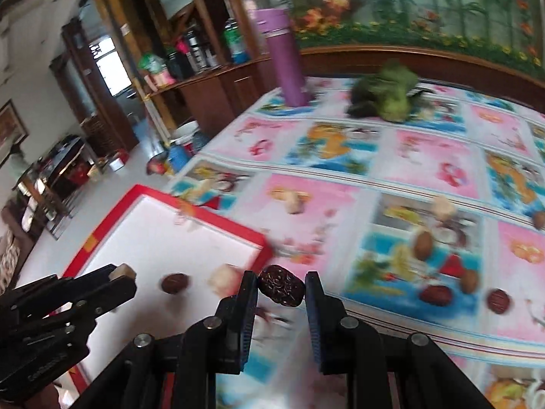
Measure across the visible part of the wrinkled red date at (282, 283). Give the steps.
Actual span ~ 1.8 cm
Edges: (271, 300), (291, 272)
Span in pixels = sqrt((291 - 271)**2 + (300 - 272)**2) = 34 px
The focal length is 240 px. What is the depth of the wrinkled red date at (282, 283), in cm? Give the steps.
Distance = focal length * actual span / span in pixels = 240 * 1.8 / 34 = 12.7 cm
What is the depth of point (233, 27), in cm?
103.2
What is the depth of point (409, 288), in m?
0.168
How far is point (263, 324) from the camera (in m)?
0.182
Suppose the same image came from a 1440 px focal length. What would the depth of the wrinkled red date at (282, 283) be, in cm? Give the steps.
Distance = focal length * actual span / span in pixels = 1440 * 1.8 / 34 = 76.2 cm
